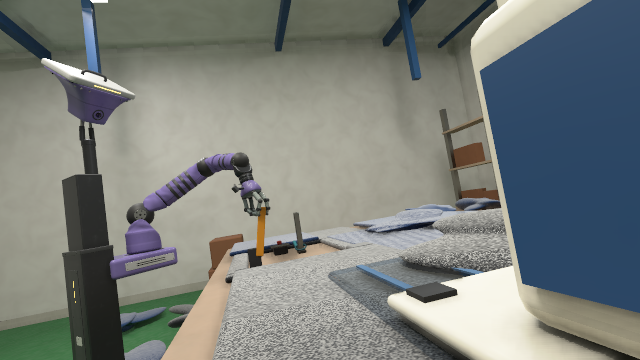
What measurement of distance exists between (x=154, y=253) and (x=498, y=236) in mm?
1347

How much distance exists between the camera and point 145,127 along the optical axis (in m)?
5.027

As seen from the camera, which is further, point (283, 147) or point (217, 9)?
point (283, 147)

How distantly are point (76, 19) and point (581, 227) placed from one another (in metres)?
5.688

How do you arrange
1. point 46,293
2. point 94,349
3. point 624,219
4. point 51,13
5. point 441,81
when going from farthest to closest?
point 441,81
point 46,293
point 51,13
point 94,349
point 624,219

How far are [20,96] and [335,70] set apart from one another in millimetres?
4827

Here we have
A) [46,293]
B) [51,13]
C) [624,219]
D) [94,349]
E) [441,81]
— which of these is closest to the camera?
[624,219]

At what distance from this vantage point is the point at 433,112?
615.4 cm

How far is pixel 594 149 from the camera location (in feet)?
0.711

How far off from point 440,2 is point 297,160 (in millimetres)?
3445

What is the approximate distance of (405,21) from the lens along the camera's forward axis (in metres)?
4.787

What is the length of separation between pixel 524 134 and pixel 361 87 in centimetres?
588.6

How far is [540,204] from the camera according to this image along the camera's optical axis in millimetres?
262

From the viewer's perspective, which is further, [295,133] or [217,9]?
[295,133]

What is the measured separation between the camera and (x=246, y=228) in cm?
518.9

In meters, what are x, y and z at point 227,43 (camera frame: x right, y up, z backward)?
(-1.551, 2.289, -5.424)

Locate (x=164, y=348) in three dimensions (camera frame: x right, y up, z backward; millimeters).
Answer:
(-1174, -1272, -2443)

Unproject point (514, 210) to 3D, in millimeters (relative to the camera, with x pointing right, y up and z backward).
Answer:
(174, -27, -289)

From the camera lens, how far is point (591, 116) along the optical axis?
0.216 meters

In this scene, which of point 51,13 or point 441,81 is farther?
point 441,81

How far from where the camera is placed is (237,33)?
5176mm

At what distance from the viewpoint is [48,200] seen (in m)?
4.643

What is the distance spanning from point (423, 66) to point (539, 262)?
660.8 cm
